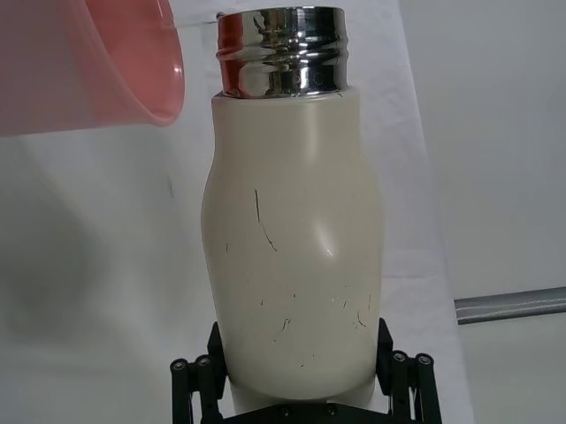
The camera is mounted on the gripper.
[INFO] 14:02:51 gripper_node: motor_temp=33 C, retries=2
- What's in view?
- A cream bottle with a metal neck, a pink cup-like container, a white cloth, a grey rod and black gripper fingers.
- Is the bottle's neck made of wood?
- No, it's shiny metal.
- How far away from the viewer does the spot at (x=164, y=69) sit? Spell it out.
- Thirteen centimetres
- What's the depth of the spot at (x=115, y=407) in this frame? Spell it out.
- Nineteen centimetres
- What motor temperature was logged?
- 33 C
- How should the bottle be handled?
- Keep it upright and grip its body firmly.
